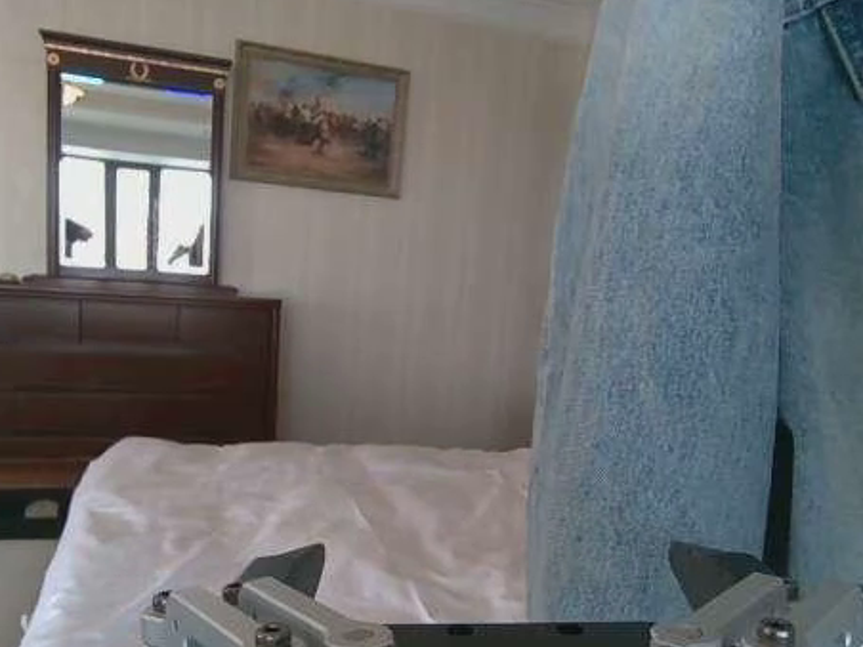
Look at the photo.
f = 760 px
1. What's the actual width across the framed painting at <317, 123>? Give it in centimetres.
78
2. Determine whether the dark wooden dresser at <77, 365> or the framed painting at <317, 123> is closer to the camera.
dark wooden dresser
